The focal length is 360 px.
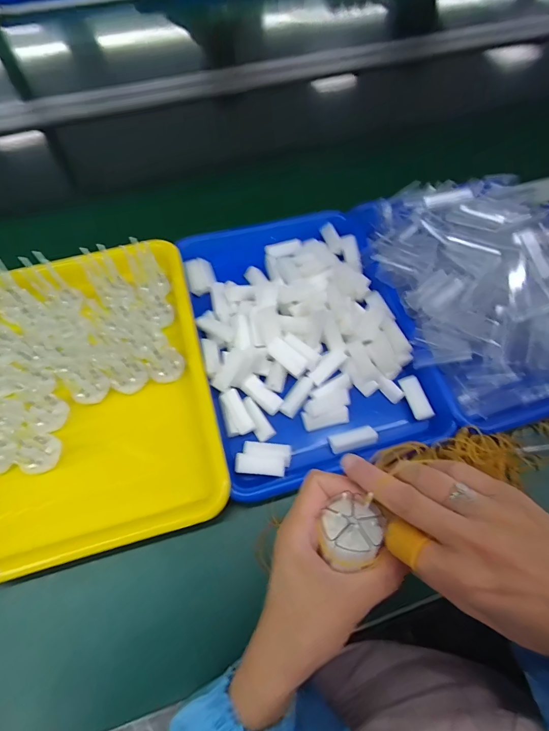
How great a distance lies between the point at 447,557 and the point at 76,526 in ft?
1.022

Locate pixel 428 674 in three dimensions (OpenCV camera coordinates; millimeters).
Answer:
(144, 290, 334)

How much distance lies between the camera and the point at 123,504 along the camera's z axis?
338 millimetres

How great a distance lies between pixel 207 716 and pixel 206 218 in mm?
1658

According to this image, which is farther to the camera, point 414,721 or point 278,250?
point 278,250

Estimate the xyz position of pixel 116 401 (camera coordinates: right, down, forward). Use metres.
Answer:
(-0.168, 0.038, 0.381)

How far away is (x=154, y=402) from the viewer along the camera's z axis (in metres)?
0.374

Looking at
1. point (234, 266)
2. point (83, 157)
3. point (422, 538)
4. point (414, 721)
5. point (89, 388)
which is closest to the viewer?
point (422, 538)

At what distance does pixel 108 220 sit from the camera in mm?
1608

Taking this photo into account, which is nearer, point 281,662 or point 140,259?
point 281,662

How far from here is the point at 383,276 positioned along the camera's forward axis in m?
0.428

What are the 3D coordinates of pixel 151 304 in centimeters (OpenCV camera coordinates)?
(-14.2, -7.1, 41.2)

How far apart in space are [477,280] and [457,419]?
0.148 metres

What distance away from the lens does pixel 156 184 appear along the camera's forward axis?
1.548 metres

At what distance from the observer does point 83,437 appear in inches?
14.48

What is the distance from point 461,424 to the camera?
36.3 centimetres

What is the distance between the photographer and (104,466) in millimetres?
355

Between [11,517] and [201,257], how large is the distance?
13.63 inches

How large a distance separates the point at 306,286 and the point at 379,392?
0.498ft

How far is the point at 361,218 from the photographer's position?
47.4 centimetres

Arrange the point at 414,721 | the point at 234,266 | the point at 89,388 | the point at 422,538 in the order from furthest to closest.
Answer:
1. the point at 234,266
2. the point at 89,388
3. the point at 414,721
4. the point at 422,538

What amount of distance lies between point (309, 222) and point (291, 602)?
0.432 metres

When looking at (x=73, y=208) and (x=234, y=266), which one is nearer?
(x=234, y=266)
